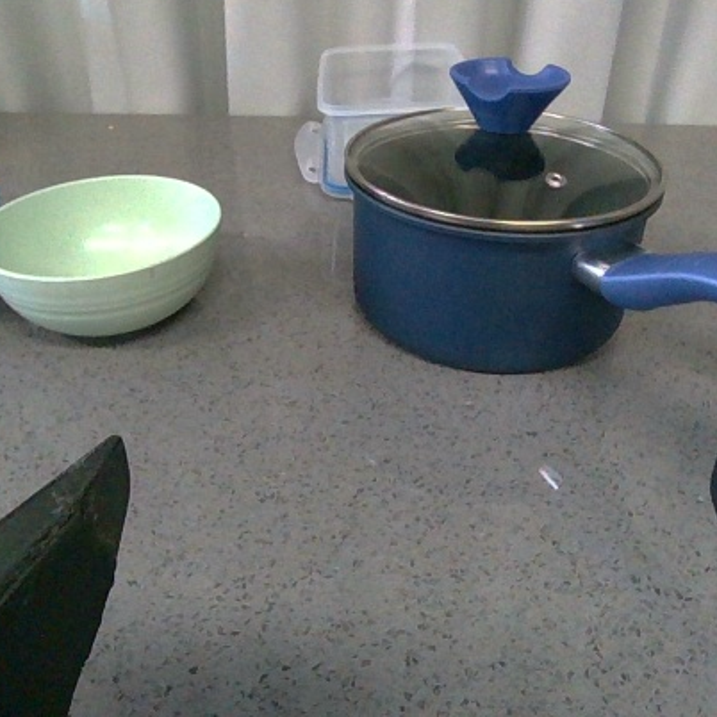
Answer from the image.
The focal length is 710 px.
lateral correction for the green bowl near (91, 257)	left
the green bowl approach depth from the jaw tips	32.2 cm
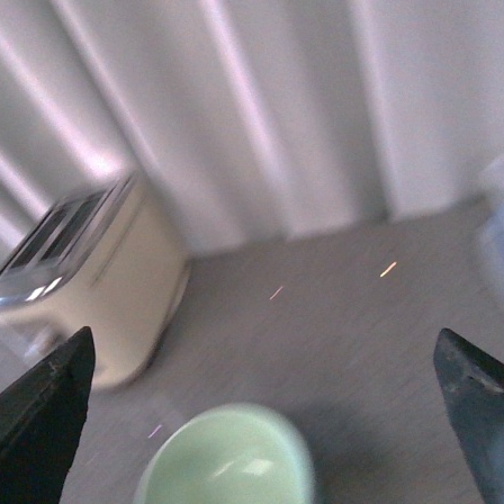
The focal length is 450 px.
the green bowl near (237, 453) approach depth from the jaw tips	17.6 cm
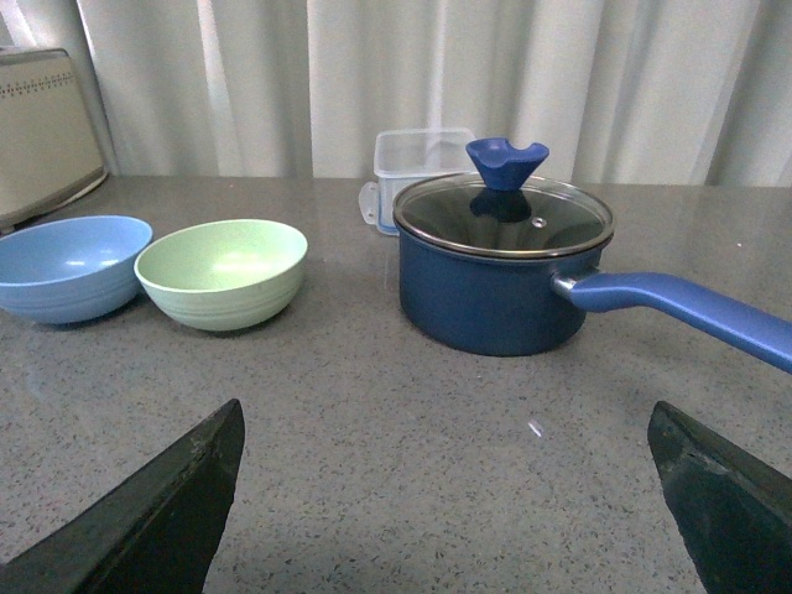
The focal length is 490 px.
the blue bowl near (56, 290) approach depth from the jaw tips	23.6 cm
